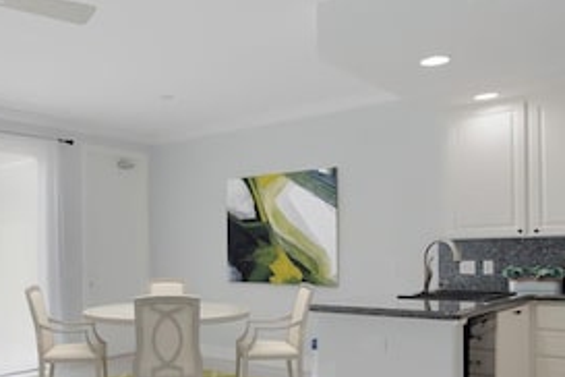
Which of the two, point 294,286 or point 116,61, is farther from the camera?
point 294,286

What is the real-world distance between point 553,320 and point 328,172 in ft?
7.18

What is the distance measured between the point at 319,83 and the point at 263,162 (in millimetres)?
1287

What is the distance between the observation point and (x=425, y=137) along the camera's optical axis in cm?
541

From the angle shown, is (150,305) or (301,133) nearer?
(150,305)

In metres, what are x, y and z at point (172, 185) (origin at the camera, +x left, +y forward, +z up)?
(1.33, 6.86, 0.03)

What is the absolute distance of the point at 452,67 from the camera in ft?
12.7

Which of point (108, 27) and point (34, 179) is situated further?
point (34, 179)

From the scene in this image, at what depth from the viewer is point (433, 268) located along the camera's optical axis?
17.5ft

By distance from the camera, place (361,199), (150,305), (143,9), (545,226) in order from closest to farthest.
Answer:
1. (143,9)
2. (150,305)
3. (545,226)
4. (361,199)

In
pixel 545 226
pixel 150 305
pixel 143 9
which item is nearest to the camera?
pixel 143 9

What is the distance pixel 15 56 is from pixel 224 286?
344cm

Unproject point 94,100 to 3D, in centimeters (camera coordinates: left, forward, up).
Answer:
(174, 518, 81)

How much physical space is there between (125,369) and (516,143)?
3928mm

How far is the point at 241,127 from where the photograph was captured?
6.38 metres

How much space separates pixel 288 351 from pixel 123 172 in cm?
298

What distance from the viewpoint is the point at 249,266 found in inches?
243

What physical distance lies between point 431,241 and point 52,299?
358 centimetres

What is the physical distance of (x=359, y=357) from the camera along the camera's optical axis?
11.1 ft

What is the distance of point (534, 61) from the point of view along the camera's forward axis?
3.92m

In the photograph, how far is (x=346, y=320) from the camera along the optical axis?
3444mm

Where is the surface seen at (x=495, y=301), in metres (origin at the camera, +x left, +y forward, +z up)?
(-1.26, 3.96, -0.72)

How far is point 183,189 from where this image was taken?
22.2ft
